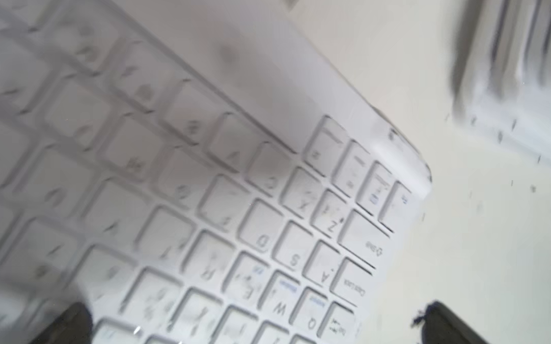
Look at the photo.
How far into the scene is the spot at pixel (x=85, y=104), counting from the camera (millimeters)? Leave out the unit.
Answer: 91
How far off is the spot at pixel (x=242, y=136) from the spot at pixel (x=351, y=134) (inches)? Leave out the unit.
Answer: 2.0
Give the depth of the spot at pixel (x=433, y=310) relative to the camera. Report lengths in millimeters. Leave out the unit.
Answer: 99
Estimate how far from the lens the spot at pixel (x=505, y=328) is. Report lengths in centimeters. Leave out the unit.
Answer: 24.5
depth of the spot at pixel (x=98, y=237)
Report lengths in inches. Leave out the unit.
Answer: 4.0
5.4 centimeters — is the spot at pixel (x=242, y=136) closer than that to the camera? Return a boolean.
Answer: False
